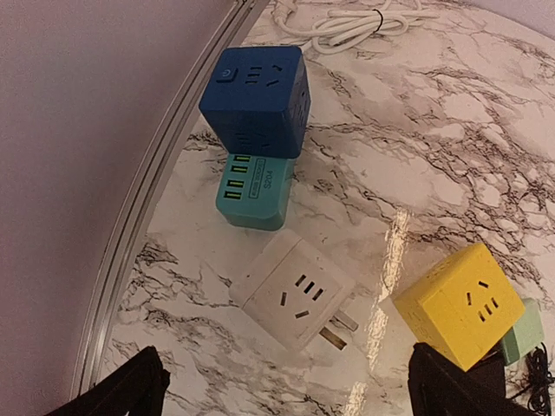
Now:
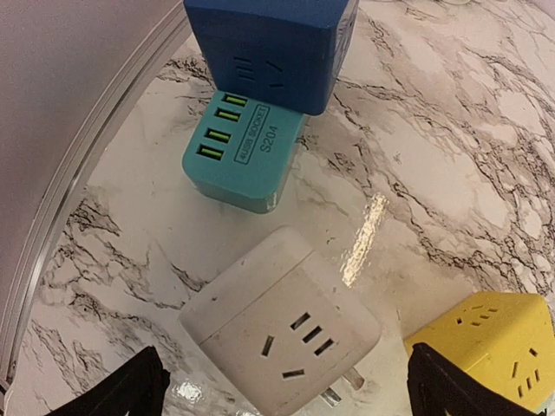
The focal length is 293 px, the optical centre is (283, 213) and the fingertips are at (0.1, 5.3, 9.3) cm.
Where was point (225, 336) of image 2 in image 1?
[257, 297]
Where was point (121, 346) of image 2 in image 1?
[187, 342]
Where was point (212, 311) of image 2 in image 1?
[247, 283]
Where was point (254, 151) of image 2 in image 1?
[260, 189]
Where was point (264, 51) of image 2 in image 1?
[252, 128]
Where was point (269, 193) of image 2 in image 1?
[275, 213]
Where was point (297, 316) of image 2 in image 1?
[298, 277]
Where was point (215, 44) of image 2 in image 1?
[222, 128]
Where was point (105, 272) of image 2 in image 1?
[170, 291]
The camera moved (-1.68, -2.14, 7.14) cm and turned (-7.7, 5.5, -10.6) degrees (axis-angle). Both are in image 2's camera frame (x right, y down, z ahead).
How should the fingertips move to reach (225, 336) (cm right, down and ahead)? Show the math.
In image 1: (257, 297)
Lens distortion: small
Corrected for the turn = (257, 297) rotated by (7.7, -5.5, 10.6) degrees = (218, 248)
Parallax in y = 248 - 336 = -88 px
Pixels from centre = 248 - 213 = 35 px
Depth = (focal length * move down - pixels from centre * move ahead) / parallax = (293 * (-2.14) - 35 * 7.14) / (-88) = (-627.02 - 249.9) / (-88) = -876.92 / (-88) = 10.0 cm
Right of the camera ≈ -2.1 cm
Down from the camera ≈ 4.5 cm
Offset = (right, down, depth) - fingertips = (-2.1, 4.5, 10.0) - (0.1, 5.3, 9.3) = (-2.2, -0.8, 0.7) cm
If I closed now, would that point be between the fingertips? maybe
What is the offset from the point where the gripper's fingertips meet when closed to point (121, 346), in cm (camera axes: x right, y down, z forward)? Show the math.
In image 1: (187, 342)
Lens distortion: too large to triangulate
Estimated depth ≈ 14.4 cm
Right of the camera ≈ -9.6 cm
Down from the camera ≈ 7.9 cm
Offset = (right, down, depth) - fingertips = (-9.6, 7.9, 14.4) - (0.1, 5.3, 9.3) = (-9.7, 2.6, 5.1) cm
If I closed now, would that point be between the fingertips? no
